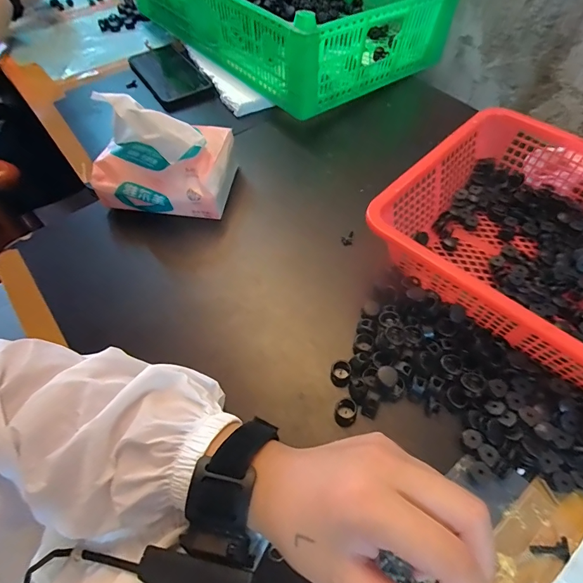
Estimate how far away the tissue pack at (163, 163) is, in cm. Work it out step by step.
Edge pixels: (91, 166), (237, 166)
Real size ≈ 15.5 cm
Apparent size = 237 - 91 = 146 px
Focal length ≈ 370 px
Depth = focal length * real size / apparent size = 370 * 15.5 / 146 = 39.3 cm
